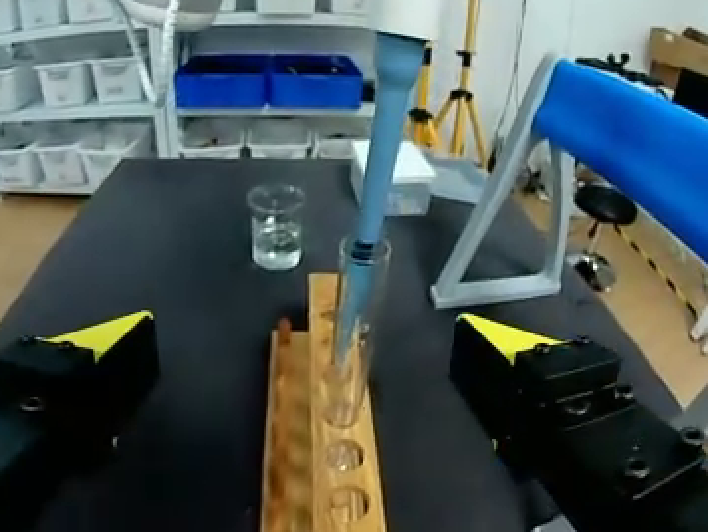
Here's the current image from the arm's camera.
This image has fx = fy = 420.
| nearest to cam (the spot at pixel x=229, y=521|the spot at pixel x=290, y=6) | the spot at pixel x=229, y=521 |
| camera depth of the spot at pixel x=24, y=46 | 167cm |
| closer to camera (the spot at pixel x=532, y=52 vs the spot at pixel x=593, y=195) | the spot at pixel x=593, y=195 |
| depth reading for the spot at pixel x=554, y=26 | 217cm |
| the spot at pixel x=141, y=235 observed depth | 51cm |
| the spot at pixel x=141, y=235 ↔ the spot at pixel x=229, y=521 distance | 39cm |
